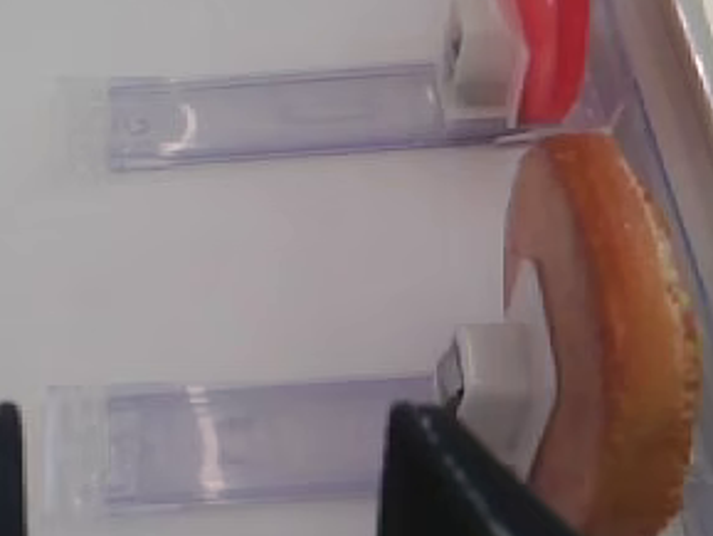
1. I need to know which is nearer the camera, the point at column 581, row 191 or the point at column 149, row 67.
the point at column 581, row 191
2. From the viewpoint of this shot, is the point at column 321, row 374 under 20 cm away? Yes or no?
no
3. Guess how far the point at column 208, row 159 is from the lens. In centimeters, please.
39.6 cm
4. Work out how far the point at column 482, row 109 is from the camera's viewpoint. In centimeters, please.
37.6 cm
